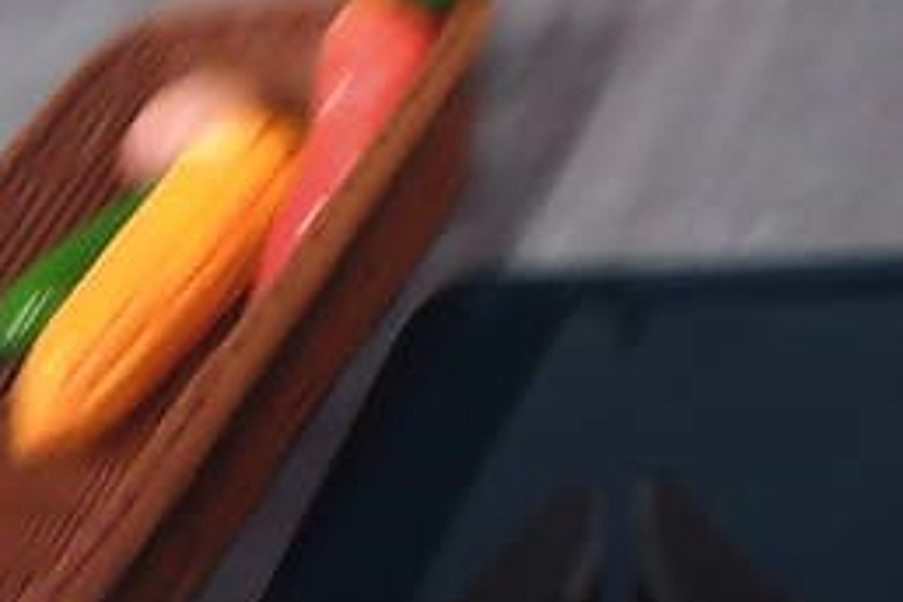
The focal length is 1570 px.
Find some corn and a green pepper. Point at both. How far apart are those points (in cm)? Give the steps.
Corn: at (173, 271), depth ≈ 51.3 cm
Green pepper: at (40, 288), depth ≈ 53.9 cm
Offset across the image ≈ 5.3 cm
Depth offset = 53.9 − 51.3 = 2.6 cm
Total distance = √(offset across the image² + depth offset²) = √(5.3² + 2.6²) = 5.9 cm
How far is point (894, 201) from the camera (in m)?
0.472
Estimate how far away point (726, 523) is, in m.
0.401
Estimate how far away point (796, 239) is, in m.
0.476
